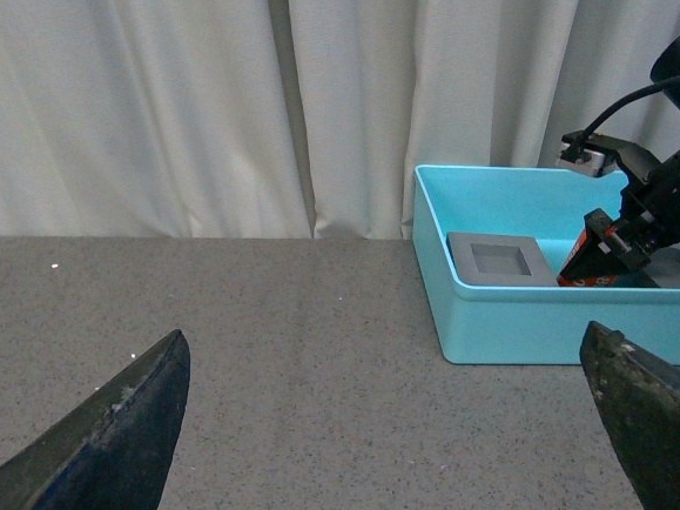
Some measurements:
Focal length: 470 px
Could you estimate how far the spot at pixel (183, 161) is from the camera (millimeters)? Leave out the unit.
558
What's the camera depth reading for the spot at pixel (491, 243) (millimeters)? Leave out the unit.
473
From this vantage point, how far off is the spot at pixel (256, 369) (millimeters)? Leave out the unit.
435
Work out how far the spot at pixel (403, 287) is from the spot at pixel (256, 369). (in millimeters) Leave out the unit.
201
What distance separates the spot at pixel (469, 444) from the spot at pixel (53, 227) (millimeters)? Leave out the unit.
561
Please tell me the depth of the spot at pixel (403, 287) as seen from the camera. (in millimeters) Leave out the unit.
547
